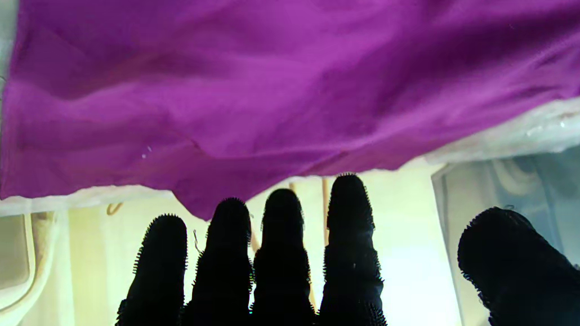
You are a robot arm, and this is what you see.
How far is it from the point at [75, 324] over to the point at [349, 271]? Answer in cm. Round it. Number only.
41
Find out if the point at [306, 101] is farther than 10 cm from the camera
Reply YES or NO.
YES
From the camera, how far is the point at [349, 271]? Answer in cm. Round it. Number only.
9
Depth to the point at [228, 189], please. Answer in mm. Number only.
284
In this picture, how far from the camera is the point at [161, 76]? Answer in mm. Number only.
141
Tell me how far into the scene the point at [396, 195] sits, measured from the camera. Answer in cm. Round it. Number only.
58
